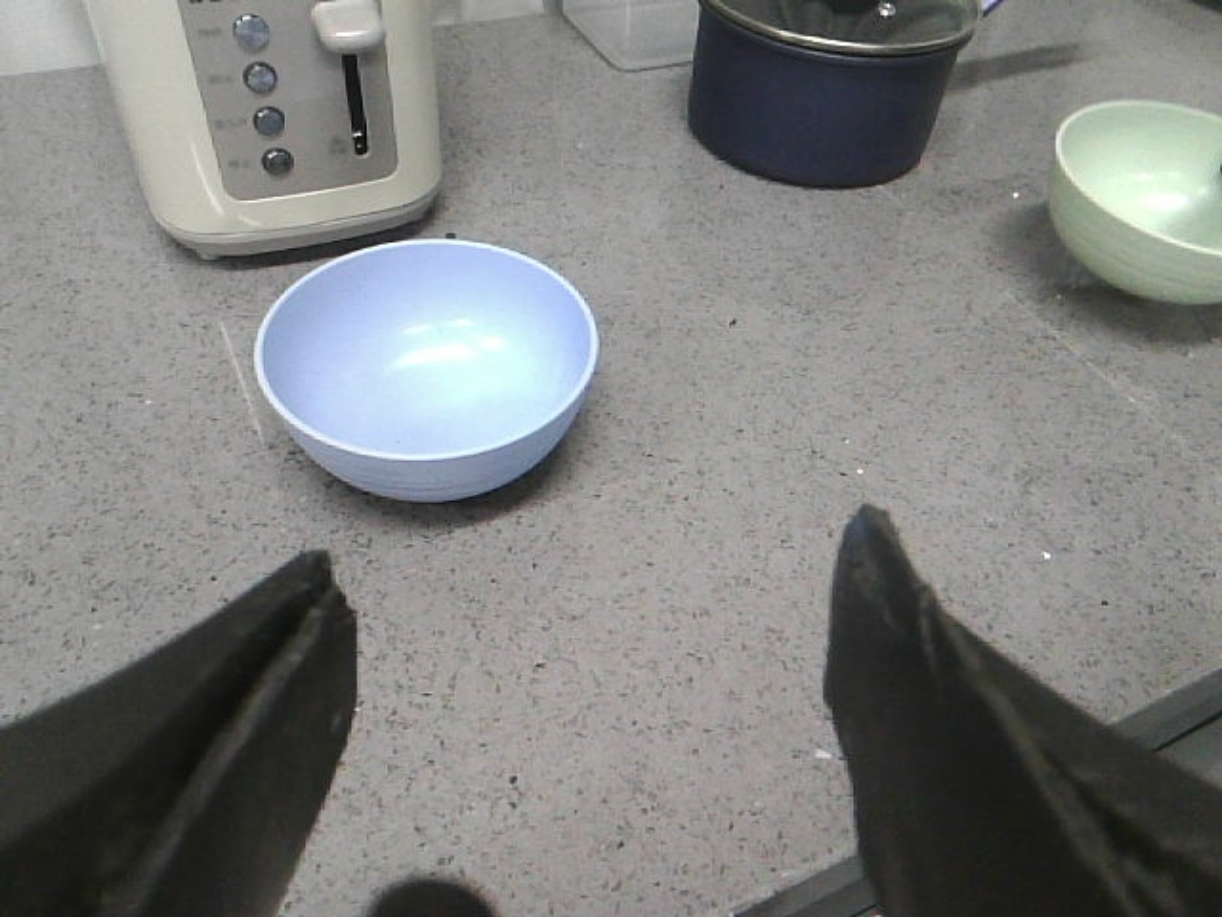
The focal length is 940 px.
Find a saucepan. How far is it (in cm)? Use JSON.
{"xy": [816, 94], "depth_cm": 53.8}
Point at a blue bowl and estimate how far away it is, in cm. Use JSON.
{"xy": [426, 367], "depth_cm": 42.6}
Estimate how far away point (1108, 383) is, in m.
0.46
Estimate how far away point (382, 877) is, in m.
0.28
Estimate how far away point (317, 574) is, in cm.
10.2
